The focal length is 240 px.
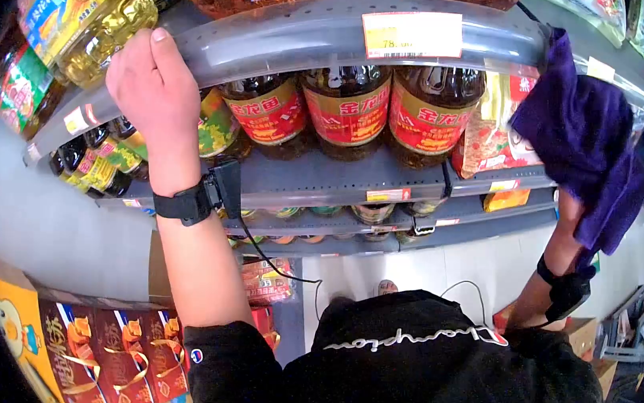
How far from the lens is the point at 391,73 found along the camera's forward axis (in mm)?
330

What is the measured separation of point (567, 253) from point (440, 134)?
0.897 ft

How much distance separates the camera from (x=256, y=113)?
1.250 feet

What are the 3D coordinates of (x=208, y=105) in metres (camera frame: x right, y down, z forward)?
(-0.221, -0.177, 0.402)

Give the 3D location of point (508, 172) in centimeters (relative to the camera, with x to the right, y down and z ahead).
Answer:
(44.7, -6.0, 45.7)

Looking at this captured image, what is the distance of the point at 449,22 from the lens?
0.128 metres

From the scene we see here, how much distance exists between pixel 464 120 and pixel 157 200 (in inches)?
16.68

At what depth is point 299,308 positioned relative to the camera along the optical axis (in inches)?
53.81

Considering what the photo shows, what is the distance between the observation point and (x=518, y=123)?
0.567ft

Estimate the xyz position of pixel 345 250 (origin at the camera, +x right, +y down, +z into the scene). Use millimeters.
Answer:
(122, 265, 1292)

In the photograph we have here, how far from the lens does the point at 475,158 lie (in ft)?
1.424

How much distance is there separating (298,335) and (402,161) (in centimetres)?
129.8

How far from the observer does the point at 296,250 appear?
1358mm

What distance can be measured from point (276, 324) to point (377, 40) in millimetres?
1496

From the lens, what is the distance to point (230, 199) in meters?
0.265

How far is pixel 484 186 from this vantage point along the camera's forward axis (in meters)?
0.484
